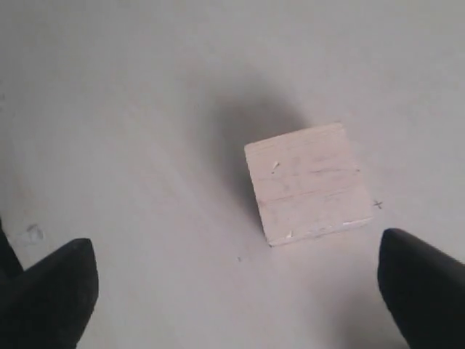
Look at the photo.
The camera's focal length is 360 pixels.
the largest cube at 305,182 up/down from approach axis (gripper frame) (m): 0.038 down
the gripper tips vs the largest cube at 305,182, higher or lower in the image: lower
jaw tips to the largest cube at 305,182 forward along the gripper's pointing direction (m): 0.148
